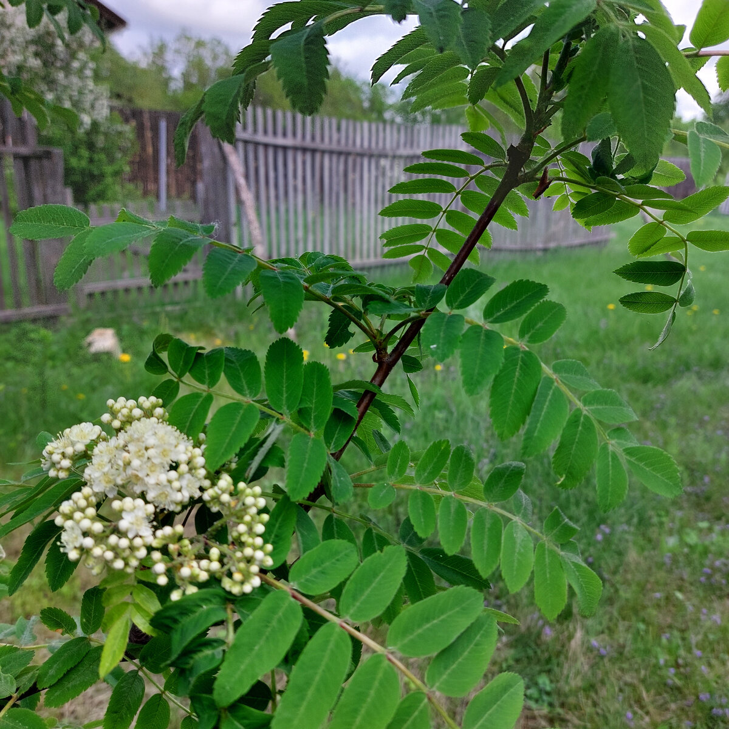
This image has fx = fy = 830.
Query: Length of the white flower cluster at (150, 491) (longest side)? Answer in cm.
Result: 9.4
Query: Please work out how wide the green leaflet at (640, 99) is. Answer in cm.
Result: 2.5
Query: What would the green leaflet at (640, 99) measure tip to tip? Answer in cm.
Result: 5.1
